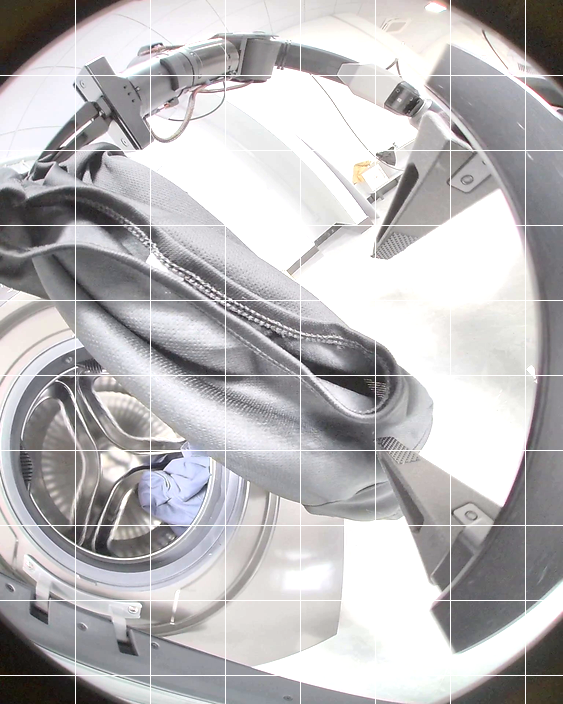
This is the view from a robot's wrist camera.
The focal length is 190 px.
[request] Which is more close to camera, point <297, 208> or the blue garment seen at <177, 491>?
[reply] The blue garment seen at <177, 491>
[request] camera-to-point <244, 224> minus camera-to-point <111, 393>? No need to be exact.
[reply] ~1.5 meters
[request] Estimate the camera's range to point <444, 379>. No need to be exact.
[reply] ~0.4 meters
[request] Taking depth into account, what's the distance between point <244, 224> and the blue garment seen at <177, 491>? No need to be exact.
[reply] ~2.4 meters
